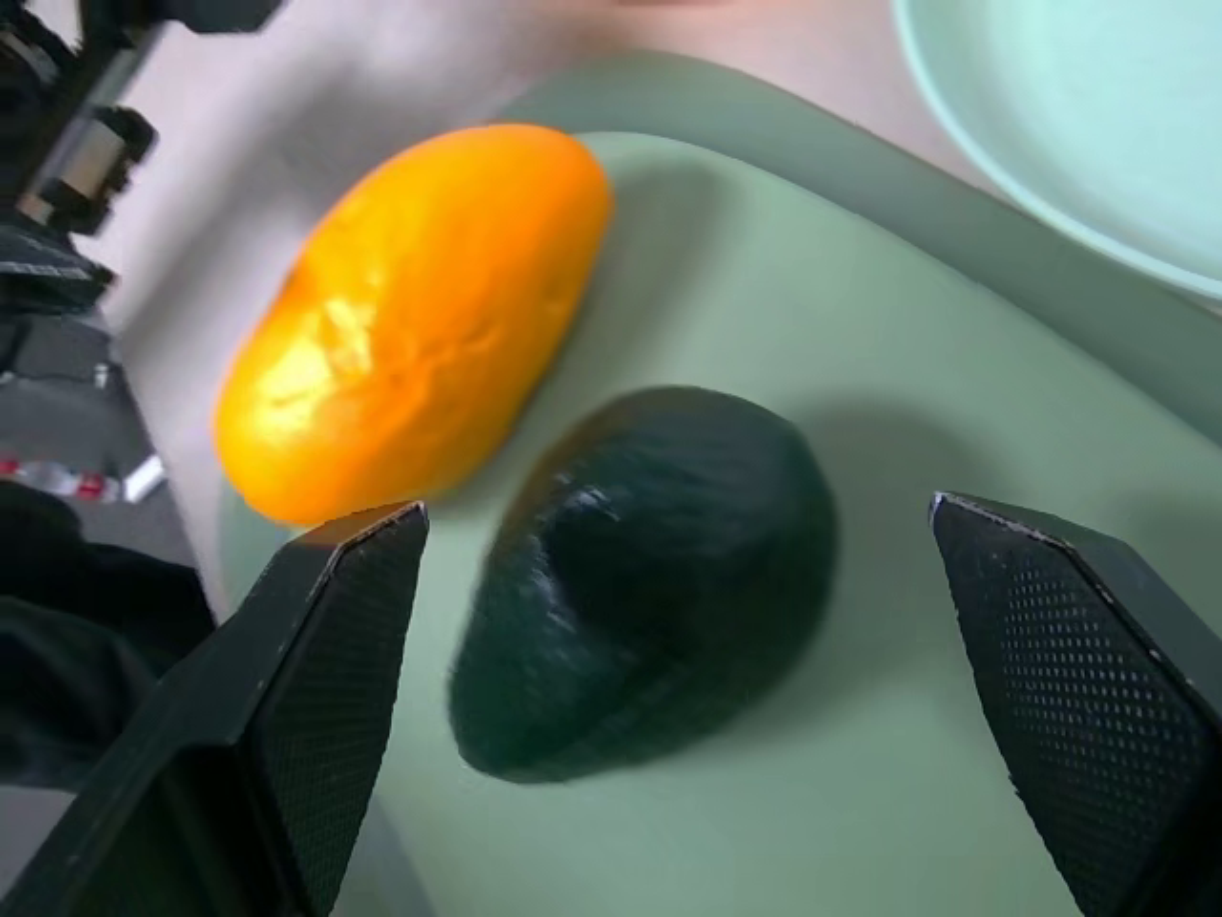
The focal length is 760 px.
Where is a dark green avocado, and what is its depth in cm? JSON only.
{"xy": [652, 591], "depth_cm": 10.9}
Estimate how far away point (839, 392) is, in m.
0.152
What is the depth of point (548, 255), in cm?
15.2
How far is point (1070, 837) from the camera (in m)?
0.071
